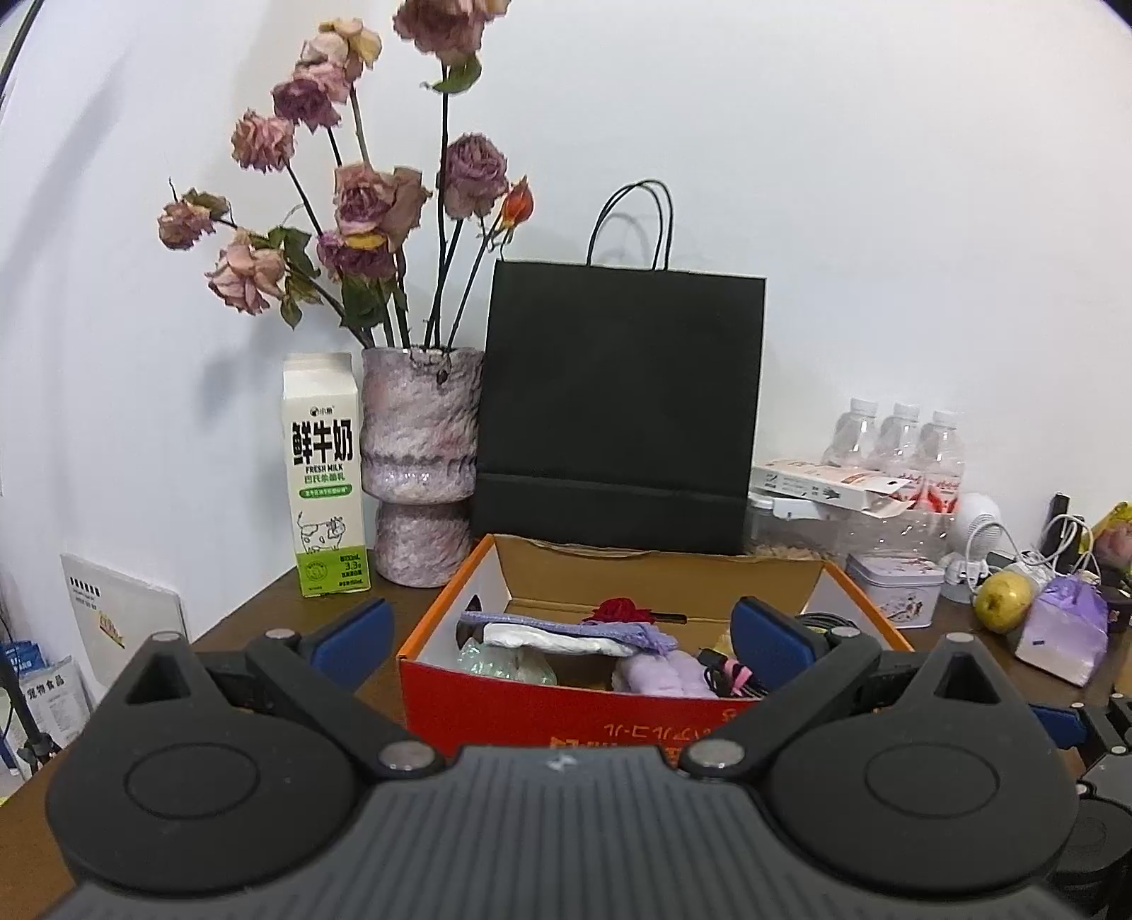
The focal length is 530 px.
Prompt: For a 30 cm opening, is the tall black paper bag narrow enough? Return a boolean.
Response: true

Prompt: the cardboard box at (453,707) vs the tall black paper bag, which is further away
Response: the tall black paper bag

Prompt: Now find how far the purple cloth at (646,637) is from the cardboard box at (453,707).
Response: 13.2 cm

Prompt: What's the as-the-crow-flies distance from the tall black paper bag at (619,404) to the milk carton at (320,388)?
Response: 27.6 cm

